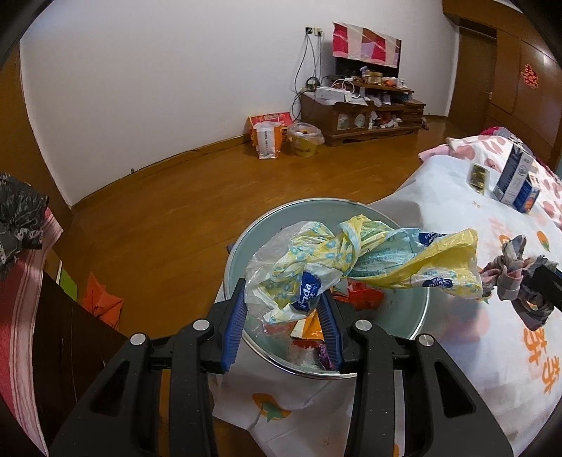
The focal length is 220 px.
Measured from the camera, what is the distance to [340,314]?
0.289 ft

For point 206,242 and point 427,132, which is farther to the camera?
point 427,132

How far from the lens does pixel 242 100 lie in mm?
1569

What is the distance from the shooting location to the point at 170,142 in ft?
5.051

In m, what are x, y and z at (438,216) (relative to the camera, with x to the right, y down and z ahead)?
(0.216, -0.020, 0.241)

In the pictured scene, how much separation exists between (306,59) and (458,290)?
83.23 inches

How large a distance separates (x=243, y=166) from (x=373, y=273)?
155.6 centimetres

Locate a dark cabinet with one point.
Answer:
(53, 334)

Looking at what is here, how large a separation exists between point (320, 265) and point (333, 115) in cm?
173.7

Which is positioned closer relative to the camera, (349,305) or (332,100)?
(349,305)

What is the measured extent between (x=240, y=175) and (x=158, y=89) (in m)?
0.995

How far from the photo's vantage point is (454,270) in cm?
8.7

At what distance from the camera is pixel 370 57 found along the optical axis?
148.8 centimetres

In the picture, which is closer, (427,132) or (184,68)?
(184,68)

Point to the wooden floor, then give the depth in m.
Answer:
(183, 211), 1.239 m

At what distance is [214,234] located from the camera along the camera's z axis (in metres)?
1.106

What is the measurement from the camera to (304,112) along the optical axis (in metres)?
1.793

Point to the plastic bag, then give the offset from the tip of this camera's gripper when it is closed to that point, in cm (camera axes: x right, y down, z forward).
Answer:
[355,260], offset (3.7, -2.0, -2.8)

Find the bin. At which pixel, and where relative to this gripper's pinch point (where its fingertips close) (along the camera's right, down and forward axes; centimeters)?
(418, 316), offset (13.5, 4.9, 4.0)

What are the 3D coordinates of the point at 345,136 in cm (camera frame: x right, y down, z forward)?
(54.4, -80.6, 167.0)

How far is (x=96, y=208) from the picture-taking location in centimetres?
132.4
